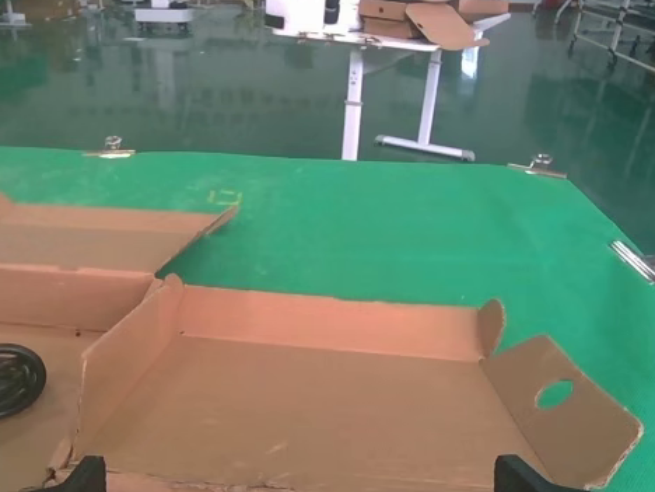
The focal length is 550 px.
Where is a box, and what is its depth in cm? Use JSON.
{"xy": [276, 431], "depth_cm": 30.6}
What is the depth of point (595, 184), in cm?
237.6
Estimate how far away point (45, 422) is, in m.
0.344
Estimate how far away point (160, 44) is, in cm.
469.1
